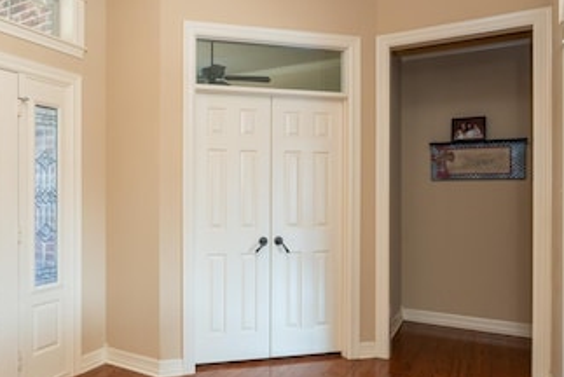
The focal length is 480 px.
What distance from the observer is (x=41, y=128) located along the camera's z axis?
3114 mm

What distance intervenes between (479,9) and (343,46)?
97cm

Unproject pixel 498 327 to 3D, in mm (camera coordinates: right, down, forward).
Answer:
(2035, 1343, 4997)

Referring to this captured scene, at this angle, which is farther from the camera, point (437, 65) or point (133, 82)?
point (437, 65)

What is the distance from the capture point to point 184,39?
346 centimetres

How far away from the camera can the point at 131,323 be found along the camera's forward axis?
11.6 feet

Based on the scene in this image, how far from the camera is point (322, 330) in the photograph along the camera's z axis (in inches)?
158

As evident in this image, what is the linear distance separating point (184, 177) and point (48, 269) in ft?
3.83

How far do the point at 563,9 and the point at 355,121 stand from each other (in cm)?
147

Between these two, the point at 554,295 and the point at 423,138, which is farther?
the point at 423,138

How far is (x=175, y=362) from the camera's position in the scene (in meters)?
3.46

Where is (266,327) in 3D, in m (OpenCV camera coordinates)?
(-0.15, 1.11, 3.84)

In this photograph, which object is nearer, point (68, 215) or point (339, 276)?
point (68, 215)

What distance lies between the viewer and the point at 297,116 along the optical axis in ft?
12.7

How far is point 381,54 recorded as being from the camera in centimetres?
401

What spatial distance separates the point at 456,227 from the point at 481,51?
1758mm

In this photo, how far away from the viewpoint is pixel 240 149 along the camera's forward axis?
12.2ft

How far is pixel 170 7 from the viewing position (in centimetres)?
343

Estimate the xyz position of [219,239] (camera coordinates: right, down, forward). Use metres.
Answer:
(-0.51, 0.40, 3.67)

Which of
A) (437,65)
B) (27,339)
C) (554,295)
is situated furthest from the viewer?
(437,65)

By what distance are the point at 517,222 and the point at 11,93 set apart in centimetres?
454

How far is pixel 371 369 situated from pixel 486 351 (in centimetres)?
120

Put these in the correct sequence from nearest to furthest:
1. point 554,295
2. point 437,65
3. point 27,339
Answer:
point 27,339, point 554,295, point 437,65
